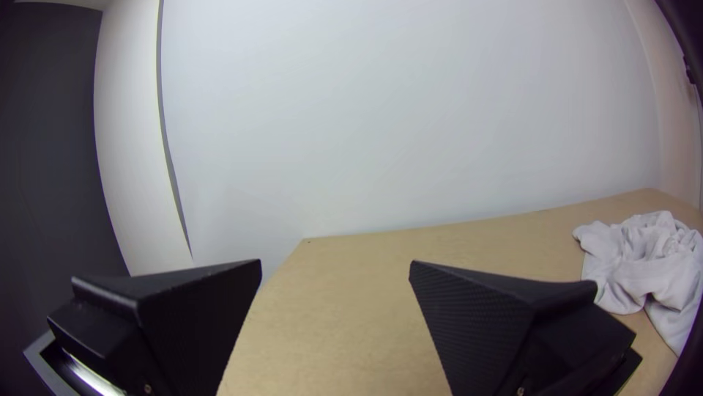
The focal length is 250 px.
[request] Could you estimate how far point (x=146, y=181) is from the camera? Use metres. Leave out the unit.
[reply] 0.710
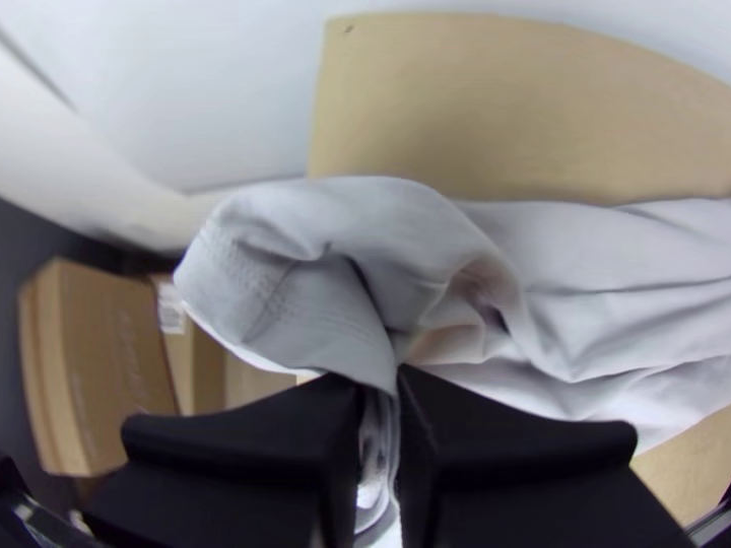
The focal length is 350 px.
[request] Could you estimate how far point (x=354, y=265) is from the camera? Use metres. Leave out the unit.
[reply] 0.115
